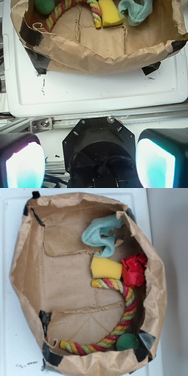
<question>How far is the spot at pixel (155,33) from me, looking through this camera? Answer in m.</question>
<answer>0.28</answer>
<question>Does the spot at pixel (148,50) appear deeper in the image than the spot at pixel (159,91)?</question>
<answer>no</answer>
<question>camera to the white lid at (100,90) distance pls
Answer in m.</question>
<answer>0.31</answer>
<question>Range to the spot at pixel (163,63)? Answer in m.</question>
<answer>0.31</answer>
